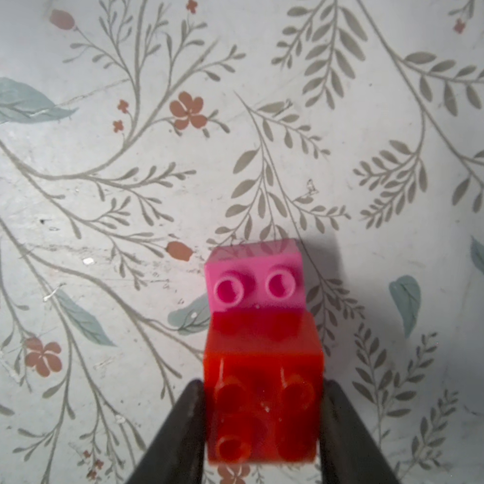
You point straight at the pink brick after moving 0.5 cm to the left and 2.6 cm up.
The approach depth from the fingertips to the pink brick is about 2.3 cm.
